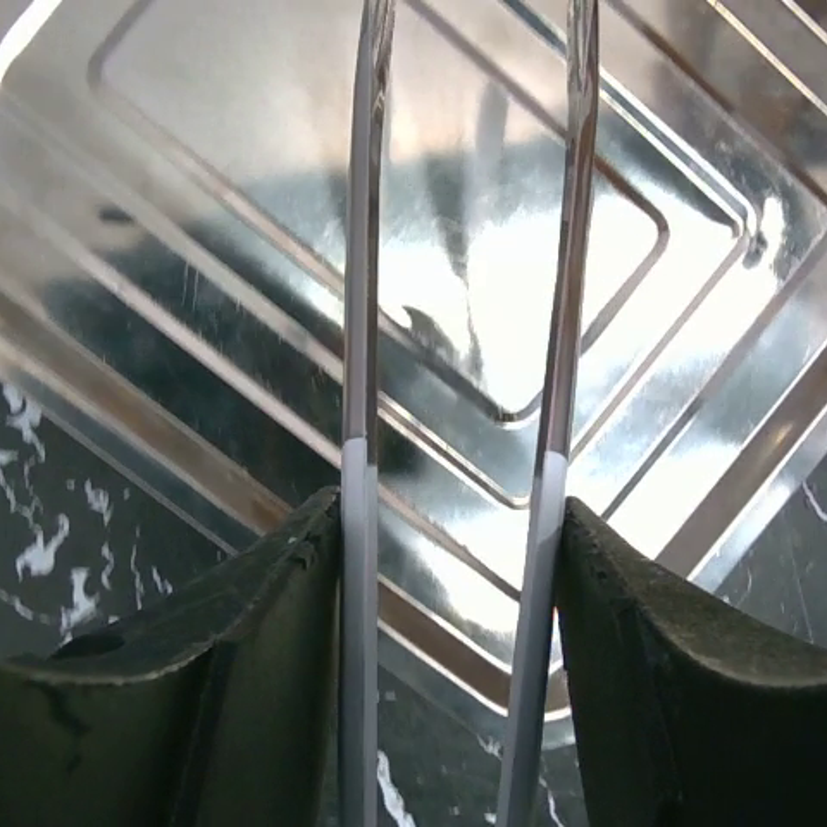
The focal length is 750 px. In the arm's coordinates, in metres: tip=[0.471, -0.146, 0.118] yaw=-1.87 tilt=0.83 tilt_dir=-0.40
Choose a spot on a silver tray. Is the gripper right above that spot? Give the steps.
Silver tray: at (62, 164)
Spot straight below the gripper: (419, 456)
Offset right in the picture: about -0.111 m
Offset up in the picture: about 0.091 m
Picture right, in the arm's axes = (cos(yaw), sin(yaw)) = (cos(-1.87), sin(-1.87)) = (-0.295, -0.956)
Picture up, in the arm's axes = (-sin(yaw), cos(yaw)) = (0.956, -0.295)
Move = offset right * picture right + offset up * picture up = -0.111 * (-0.295, -0.956) + 0.091 * (0.956, -0.295) = (0.120, 0.079) m
Target = tip + move = (0.471, -0.146) + (0.120, 0.079) = (0.591, -0.067) m
Distance to move = sqrt(0.120^2 + 0.079^2) = 0.144 m
Lined up (within 0.02 m)? 0.144 >= 0.02, so no
